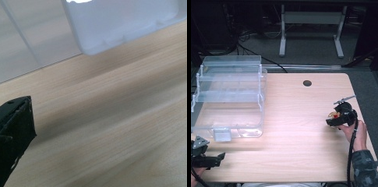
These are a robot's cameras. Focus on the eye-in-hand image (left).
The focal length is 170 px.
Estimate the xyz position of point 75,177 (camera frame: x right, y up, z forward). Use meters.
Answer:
(-0.013, -0.059, 0.118)

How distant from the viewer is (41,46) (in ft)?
0.524

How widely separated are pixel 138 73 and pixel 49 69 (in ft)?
0.256

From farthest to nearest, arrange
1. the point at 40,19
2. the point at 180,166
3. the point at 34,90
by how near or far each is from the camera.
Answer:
1. the point at 40,19
2. the point at 34,90
3. the point at 180,166

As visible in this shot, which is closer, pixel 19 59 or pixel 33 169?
pixel 33 169

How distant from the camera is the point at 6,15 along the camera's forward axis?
176 mm

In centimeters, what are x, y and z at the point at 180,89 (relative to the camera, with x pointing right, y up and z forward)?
(7.3, 0.3, 13.8)

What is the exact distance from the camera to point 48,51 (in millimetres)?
157

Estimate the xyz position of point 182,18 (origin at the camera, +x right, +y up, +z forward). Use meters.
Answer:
(0.054, 0.046, 0.100)

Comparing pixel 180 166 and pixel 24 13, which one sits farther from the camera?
pixel 24 13

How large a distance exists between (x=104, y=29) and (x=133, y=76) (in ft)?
0.201

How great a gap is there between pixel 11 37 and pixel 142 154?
157 mm

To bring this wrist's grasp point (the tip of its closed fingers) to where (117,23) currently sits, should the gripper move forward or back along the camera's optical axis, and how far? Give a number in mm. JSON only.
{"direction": "back", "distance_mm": 17}

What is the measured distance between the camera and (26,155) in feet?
0.411

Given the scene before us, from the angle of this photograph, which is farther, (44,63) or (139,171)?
(44,63)

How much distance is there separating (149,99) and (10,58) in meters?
0.128

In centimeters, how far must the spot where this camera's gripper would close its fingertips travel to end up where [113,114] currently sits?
2.2

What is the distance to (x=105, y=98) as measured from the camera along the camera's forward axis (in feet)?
0.455

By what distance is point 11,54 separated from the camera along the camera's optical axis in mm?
157

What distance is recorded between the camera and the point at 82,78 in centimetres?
14.7

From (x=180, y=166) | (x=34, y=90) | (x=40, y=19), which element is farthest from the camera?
(x=40, y=19)

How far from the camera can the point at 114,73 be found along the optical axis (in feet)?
0.481

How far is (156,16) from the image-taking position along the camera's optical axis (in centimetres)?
10.0

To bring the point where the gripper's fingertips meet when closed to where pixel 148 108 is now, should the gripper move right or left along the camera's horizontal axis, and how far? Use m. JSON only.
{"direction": "right", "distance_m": 0.030}

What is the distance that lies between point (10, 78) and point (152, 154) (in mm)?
131

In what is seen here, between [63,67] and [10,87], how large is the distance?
0.048 metres

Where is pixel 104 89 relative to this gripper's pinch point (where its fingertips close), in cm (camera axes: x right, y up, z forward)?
(-0.4, 1.1, 2.9)
